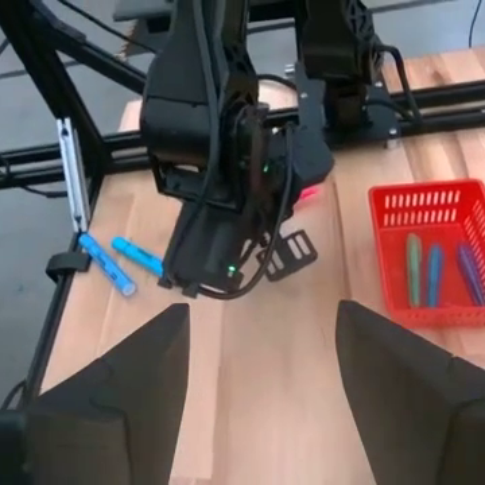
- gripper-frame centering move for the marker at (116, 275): 14 cm to the left / 16 cm down
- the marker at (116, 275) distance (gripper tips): 44 cm
